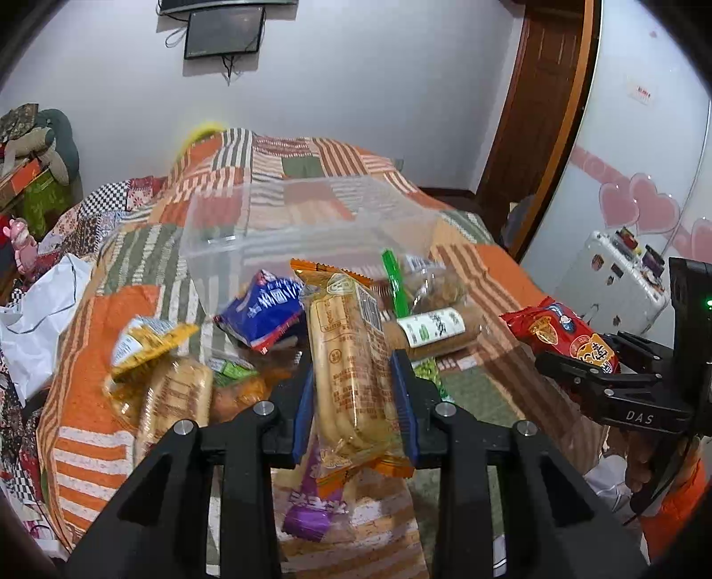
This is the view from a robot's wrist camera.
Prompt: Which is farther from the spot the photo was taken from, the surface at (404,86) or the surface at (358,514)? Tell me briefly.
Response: The surface at (404,86), I'd say.

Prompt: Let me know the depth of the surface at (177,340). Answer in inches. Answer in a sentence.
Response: The depth is 5.2 inches.

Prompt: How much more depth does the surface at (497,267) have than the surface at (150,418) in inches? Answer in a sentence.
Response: I'd say 10.7 inches.

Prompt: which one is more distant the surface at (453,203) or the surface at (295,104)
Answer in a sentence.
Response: It's the surface at (453,203).

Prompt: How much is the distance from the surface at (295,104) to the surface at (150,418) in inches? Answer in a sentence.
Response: It comes to 64.2 inches.

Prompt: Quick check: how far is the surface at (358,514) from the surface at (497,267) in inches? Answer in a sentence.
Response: It's about 14.5 inches.

